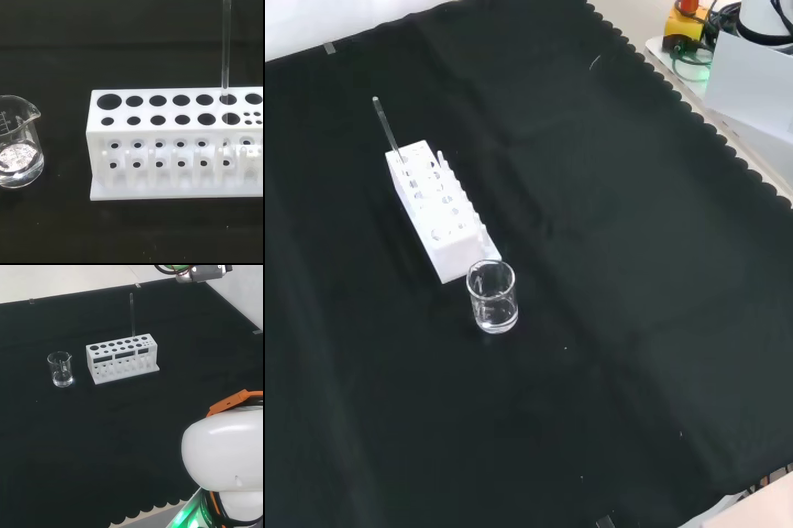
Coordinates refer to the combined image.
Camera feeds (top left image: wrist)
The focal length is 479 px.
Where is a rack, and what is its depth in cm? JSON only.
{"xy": [183, 137], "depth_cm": 56.0}
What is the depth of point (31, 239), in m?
0.546
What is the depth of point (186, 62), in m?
0.775
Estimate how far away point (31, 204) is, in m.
0.579
